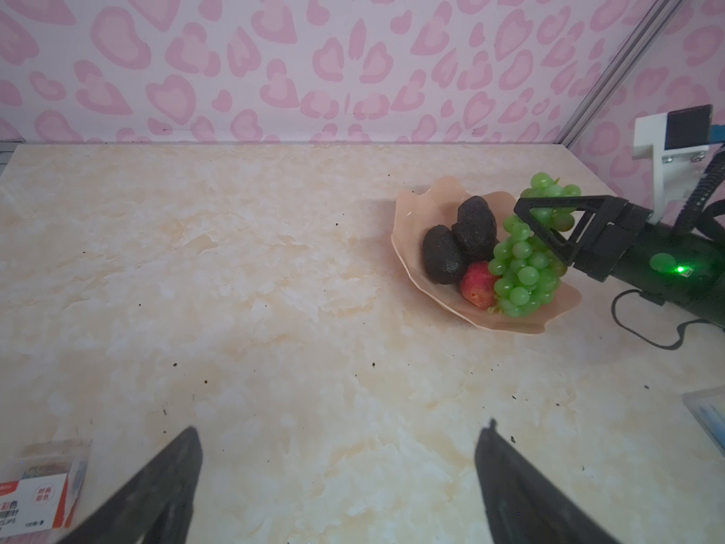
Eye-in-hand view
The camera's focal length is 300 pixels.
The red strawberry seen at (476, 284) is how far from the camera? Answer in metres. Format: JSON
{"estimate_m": 0.396}
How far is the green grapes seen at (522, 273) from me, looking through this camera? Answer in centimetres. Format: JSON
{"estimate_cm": 34.9}
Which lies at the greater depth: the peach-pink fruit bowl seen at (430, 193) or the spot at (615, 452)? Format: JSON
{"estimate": "peach-pink fruit bowl seen at (430, 193)"}
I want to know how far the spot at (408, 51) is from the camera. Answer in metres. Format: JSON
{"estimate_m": 0.555}
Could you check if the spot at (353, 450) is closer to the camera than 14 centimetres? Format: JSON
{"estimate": false}
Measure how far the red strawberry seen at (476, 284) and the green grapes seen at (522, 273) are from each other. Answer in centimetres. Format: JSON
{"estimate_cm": 5.8}
